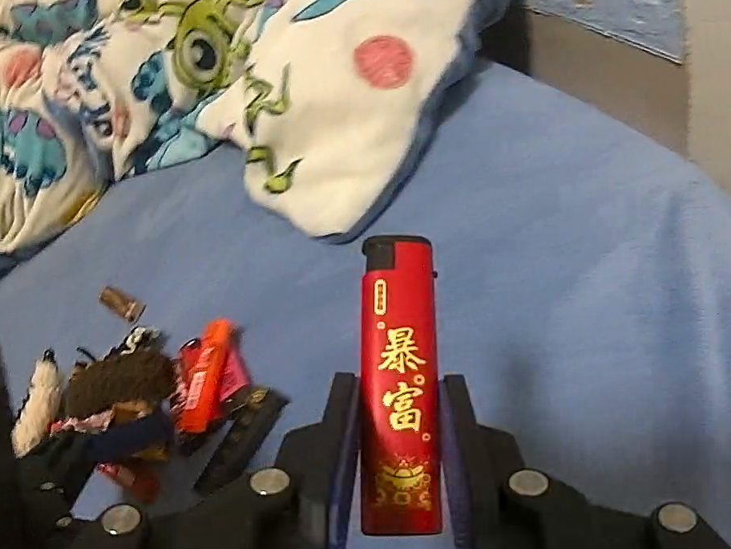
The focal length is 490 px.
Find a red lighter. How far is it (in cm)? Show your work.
Pixel: (398, 316)
Edge pixels: (361, 385), (437, 384)
Span in pixels = √((437 - 361)² + (385 - 384)²) = 76 px
True span ≈ 1.8 cm
Distance from the camera = focal length · true span / span in pixels = 490 · 1.8 / 76 = 11.6 cm
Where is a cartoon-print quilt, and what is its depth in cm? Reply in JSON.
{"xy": [296, 15], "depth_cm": 45.4}
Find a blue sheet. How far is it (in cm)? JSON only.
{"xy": [656, 352], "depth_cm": 21.6}
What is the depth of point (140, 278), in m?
0.447
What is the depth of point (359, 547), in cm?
20.8
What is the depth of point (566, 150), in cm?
34.6
